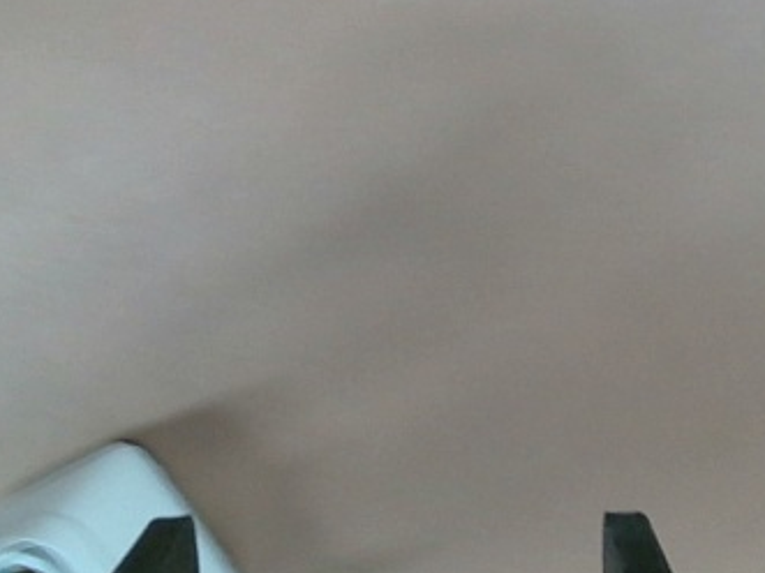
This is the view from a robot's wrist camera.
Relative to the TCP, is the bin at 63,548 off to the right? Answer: no
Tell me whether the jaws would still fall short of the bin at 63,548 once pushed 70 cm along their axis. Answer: no
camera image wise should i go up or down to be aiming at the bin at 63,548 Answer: down
